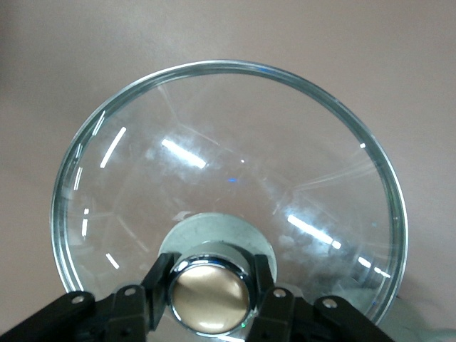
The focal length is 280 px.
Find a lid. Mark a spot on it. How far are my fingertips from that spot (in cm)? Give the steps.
Where the fingertips would meet: at (212, 278), depth ≈ 16.4 cm
Lid: at (230, 167), depth ≈ 30.3 cm
Ahead = object depth - fingertip depth = 30.3 - 16.4 = 13.9 cm
Right of the fingertips ≈ 1.1 cm
Down from the fingertips ≈ -6.9 cm
Straight-line distance = √(ahead² + right² + down²) = √(13.9² + 1.1² + (-6.9)²) = 15.6 cm
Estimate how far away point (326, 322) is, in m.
0.101
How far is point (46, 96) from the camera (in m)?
0.419
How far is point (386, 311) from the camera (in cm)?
19.0
